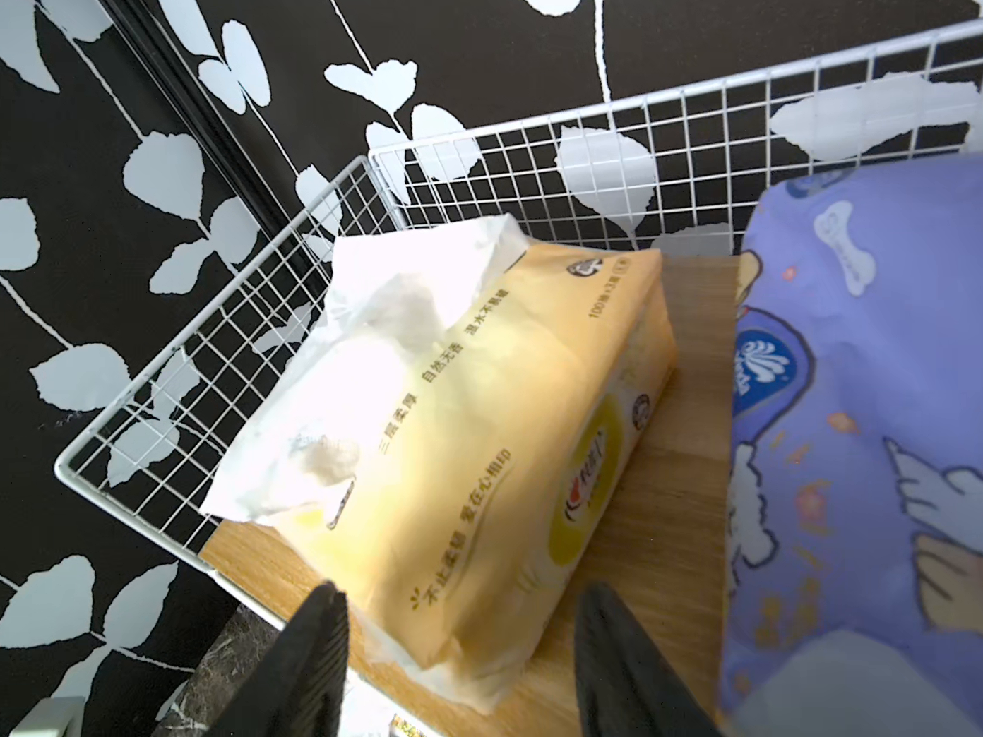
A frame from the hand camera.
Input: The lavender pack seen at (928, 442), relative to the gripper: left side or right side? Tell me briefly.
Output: Going by the photo, right.
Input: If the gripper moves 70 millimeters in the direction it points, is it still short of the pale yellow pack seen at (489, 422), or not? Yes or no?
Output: No.
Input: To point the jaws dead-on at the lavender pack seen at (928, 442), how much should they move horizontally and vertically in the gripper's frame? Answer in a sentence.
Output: The sideways and vertical offset from the gripper's axis to the lavender pack seen at (928, 442) is 87 millimeters to the right and 31 millimeters up.
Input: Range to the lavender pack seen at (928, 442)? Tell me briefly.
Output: Roughly 88 millimeters from the viewpoint.
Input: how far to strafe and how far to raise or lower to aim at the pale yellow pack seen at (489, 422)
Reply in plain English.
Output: 8 millimeters to the right and 16 millimeters up in the gripper's own frame.
